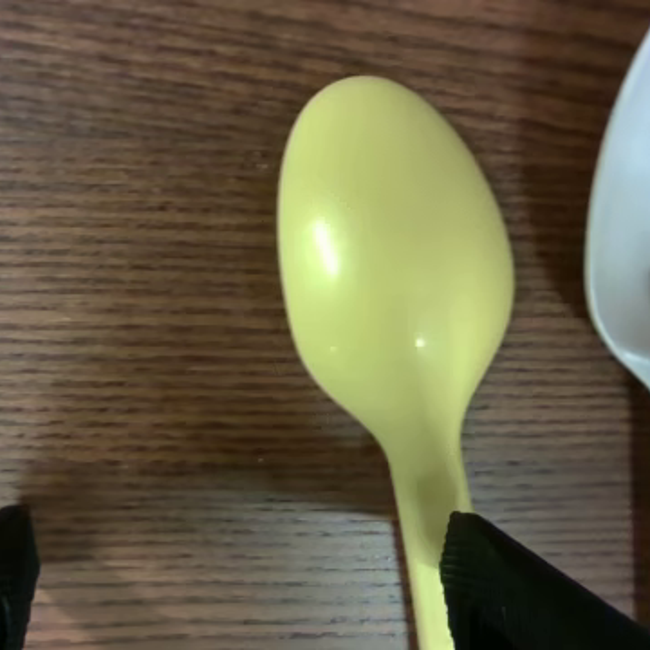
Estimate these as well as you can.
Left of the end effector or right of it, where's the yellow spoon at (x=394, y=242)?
Right.
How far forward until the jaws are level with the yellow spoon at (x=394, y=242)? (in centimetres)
Roughly 0.7 centimetres.
